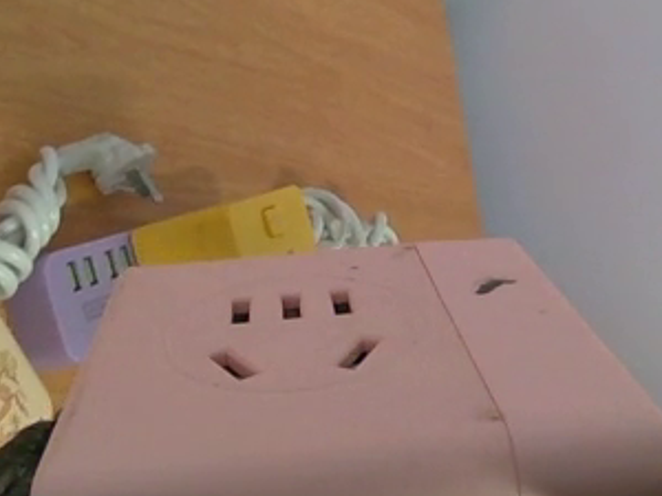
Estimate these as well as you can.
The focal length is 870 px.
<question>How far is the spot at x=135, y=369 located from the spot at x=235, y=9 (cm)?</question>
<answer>49.0 centimetres.</answer>
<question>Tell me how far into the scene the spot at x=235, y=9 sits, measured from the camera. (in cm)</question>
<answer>55.0 centimetres.</answer>
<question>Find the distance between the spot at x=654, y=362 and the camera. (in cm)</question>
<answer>76.6 centimetres.</answer>
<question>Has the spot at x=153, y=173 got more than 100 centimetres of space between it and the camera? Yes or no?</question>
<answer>No.</answer>
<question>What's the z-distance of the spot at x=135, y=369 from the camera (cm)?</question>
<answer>9.0 centimetres.</answer>
